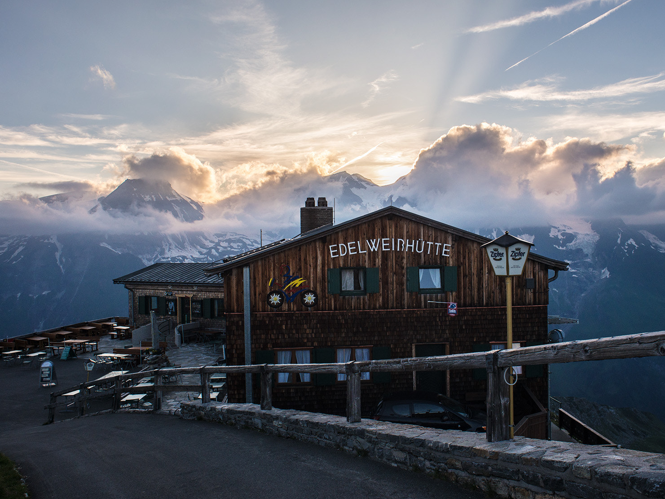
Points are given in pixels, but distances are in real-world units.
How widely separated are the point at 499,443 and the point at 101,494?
5.20 m

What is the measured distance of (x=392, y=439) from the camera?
239 inches

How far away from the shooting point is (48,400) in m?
17.7

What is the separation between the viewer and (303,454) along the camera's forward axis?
7130 mm

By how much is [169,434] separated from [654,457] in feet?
29.2

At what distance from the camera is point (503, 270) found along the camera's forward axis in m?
10.3

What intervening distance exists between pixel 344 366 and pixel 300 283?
913cm

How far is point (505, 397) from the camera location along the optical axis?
5.04 metres

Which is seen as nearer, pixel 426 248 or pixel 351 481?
pixel 351 481

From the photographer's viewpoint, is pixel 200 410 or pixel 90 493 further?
pixel 200 410

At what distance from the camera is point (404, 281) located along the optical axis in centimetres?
1649

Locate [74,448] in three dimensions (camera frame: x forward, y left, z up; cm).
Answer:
(945, 506, -395)

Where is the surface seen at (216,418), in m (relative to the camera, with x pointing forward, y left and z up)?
(10.72, 2.64, -3.93)

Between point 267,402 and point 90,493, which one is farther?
point 267,402

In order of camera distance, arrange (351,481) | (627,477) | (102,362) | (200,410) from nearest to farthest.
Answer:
(627,477)
(351,481)
(200,410)
(102,362)

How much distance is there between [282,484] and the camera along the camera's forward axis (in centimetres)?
584

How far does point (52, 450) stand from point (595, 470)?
32.2 feet

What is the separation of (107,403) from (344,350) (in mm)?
8062

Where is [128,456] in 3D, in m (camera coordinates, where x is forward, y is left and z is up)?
(8.21, 3.52, -3.61)

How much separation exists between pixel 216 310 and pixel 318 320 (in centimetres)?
1400

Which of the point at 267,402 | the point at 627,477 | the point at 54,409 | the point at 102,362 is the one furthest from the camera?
the point at 102,362

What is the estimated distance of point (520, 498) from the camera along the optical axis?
427 centimetres

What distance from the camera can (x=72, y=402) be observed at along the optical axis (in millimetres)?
15241
